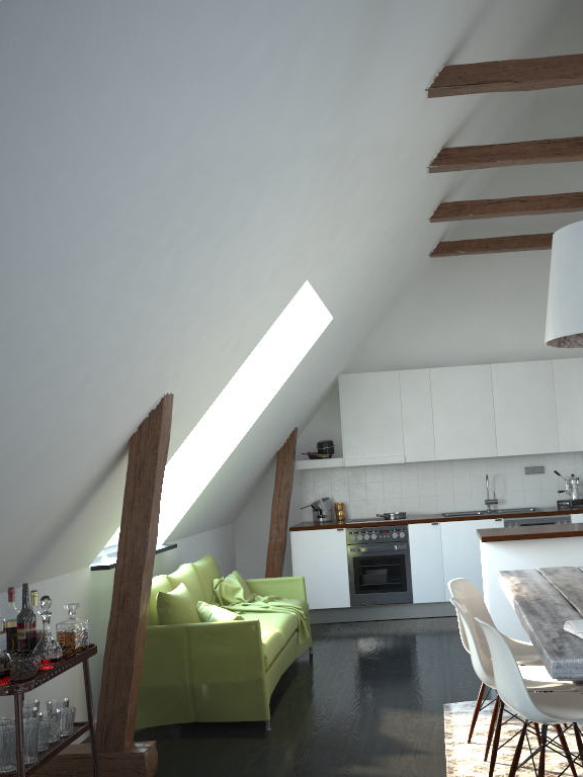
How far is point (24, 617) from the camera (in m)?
3.729
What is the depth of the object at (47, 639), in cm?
361.5
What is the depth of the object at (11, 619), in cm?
386.3
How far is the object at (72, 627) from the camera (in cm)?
391.0
